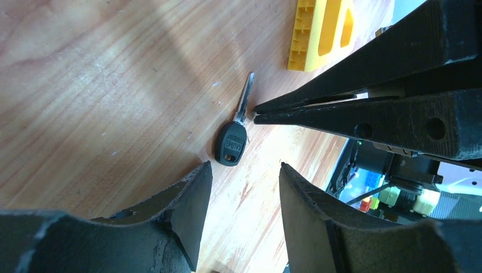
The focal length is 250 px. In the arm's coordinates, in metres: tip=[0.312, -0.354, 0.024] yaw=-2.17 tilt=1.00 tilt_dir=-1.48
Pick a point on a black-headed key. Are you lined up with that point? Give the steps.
Black-headed key: pixel (233, 135)
Where the gripper would land if lowered vertically: (225, 161)
Offset right in the image ≈ 0.006 m
Offset up in the image ≈ 0.016 m
Image right, in the arm's axes = (cos(yaw), sin(yaw)) = (cos(-2.17), sin(-2.17)) = (-0.564, -0.826)
Image up, in the arm's axes = (-sin(yaw), cos(yaw)) = (0.826, -0.564)
Move = offset right * image right + offset up * image up = 0.006 * (-0.564, -0.826) + 0.016 * (0.826, -0.564) = (0.010, -0.014) m
Goal = tip + move = (0.312, -0.354) + (0.010, -0.014) = (0.322, -0.368) m
Length of the move = sqrt(0.010^2 + (-0.014)^2) = 0.017 m
Lined up (within 0.02 m)? 0.017 < 0.02, so yes
